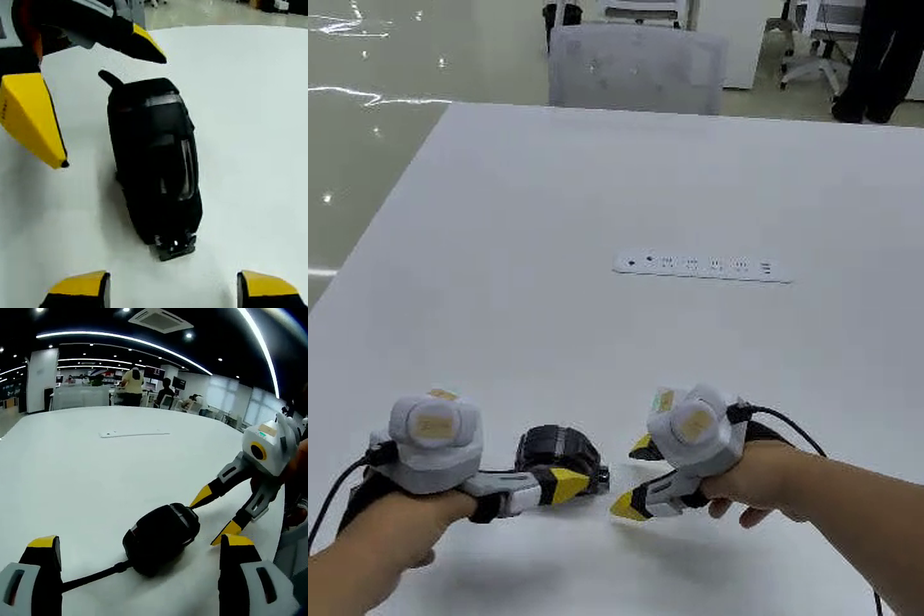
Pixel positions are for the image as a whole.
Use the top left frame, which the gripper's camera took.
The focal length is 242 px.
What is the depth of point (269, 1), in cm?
344.8
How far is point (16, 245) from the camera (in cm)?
15.5
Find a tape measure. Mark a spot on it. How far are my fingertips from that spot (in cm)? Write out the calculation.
Where the fingertips would meet: at (182, 271), depth ≈ 12.5 cm
Tape measure: at (155, 163), depth ≈ 12.6 cm
Forward = object depth - fingertip depth = 12.6 - 12.5 = 0.1 cm
Right of the fingertips ≈ -1.4 cm
Down from the fingertips ≈ -6.0 cm
Straight-line distance = sqrt(forward^2 + right^2 + down^2) = sqrt(0.1^2 + (-1.4)^2 + (-6.0)^2) = 6.2 cm
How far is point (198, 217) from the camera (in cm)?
14.8
